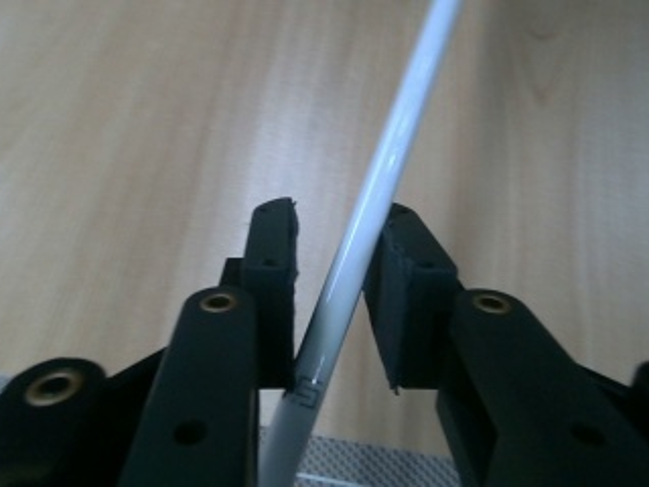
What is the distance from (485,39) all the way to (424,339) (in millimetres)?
153

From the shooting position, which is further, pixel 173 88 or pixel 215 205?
pixel 173 88

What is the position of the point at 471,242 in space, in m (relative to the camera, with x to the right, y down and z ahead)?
(0.051, 0.000, 0.156)

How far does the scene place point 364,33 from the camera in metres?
0.193

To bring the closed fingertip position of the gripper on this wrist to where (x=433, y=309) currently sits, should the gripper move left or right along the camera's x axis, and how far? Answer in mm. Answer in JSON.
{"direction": "right", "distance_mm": 20}

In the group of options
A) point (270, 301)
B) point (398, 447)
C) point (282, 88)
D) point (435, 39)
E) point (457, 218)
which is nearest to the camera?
point (270, 301)

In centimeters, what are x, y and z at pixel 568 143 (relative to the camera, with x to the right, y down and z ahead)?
(8.9, -3.7, 16.5)

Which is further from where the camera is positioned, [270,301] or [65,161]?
[65,161]

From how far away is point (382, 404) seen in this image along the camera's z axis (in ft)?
0.465

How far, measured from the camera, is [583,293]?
0.481 ft

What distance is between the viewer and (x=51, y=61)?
0.687 ft

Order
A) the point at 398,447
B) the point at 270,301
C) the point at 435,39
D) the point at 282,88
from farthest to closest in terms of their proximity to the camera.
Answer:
1. the point at 282,88
2. the point at 398,447
3. the point at 435,39
4. the point at 270,301

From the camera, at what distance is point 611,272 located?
0.148m

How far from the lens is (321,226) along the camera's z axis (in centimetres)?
16.5

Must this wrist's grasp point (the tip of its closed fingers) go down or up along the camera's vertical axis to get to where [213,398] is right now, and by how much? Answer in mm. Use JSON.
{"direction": "down", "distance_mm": 24}

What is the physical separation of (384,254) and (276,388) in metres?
0.034

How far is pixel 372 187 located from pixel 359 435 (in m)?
0.084

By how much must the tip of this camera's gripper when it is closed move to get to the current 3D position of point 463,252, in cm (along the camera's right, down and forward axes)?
(4.9, 0.8, 4.8)

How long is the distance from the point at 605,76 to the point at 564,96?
18mm

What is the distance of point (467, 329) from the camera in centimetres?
7.0

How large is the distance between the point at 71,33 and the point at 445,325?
234mm

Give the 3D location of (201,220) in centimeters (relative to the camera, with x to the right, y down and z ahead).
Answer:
(-4.8, -0.9, 17.1)

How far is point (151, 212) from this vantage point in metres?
0.175

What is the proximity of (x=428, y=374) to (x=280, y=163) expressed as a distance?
4.48 inches

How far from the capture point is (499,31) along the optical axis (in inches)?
7.28

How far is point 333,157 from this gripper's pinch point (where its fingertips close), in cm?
7.2
